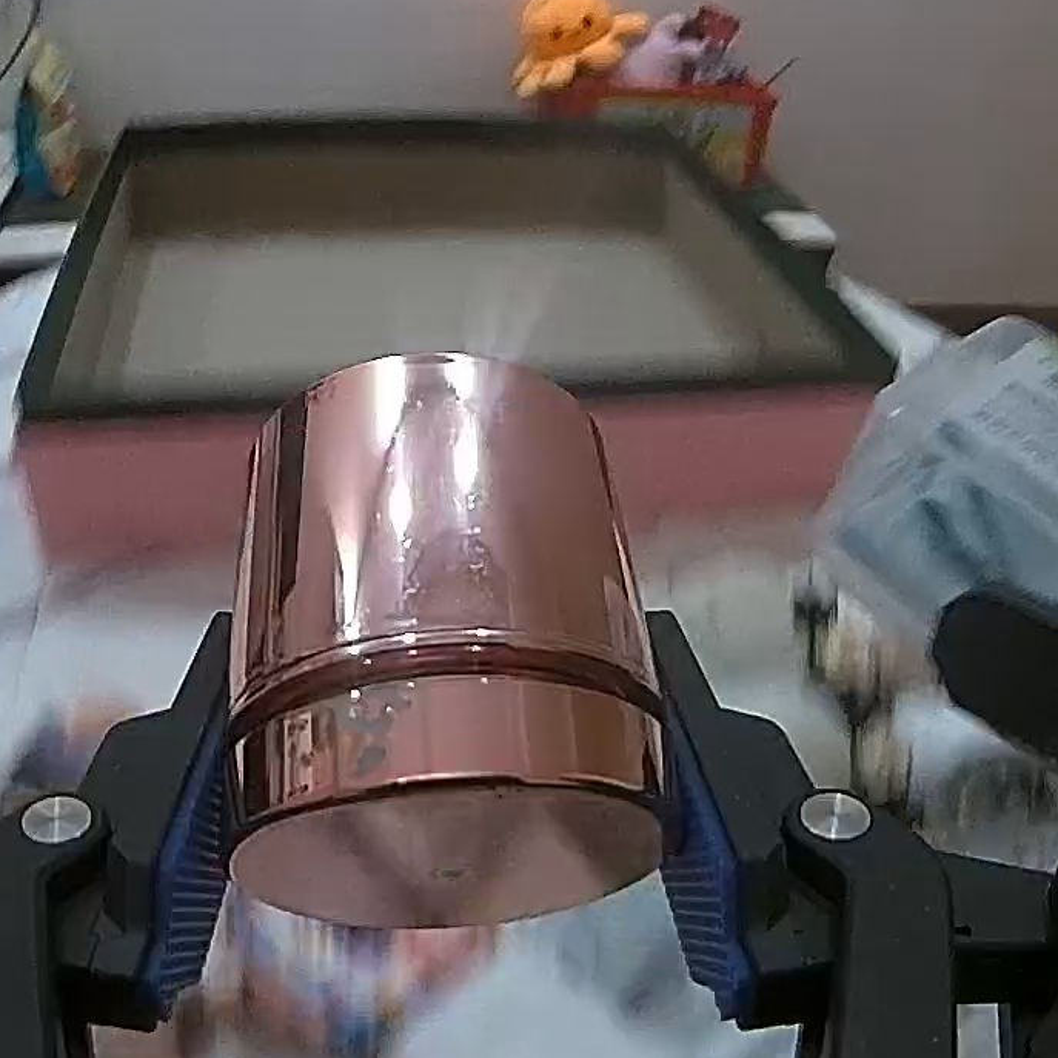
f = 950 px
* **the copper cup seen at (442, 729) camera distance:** 7.7 cm.
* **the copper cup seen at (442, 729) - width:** 4.1 cm.
